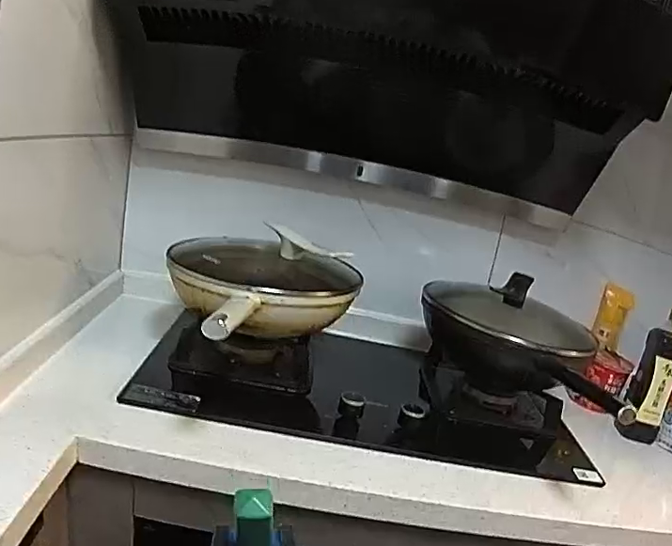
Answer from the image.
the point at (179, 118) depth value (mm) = 1063
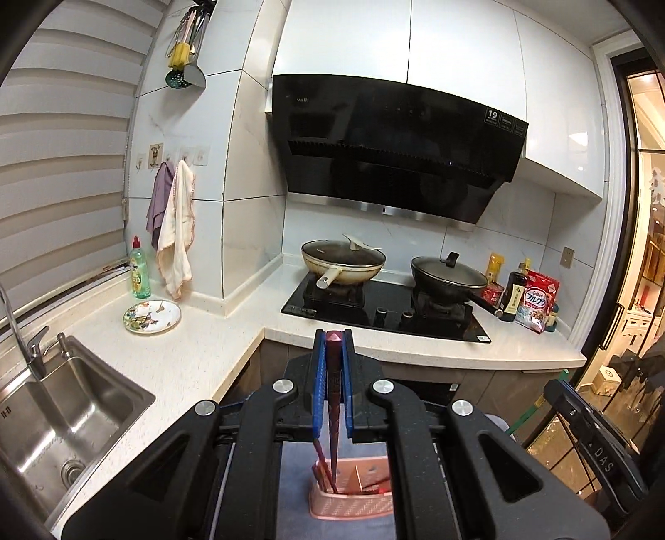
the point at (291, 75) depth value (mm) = 654
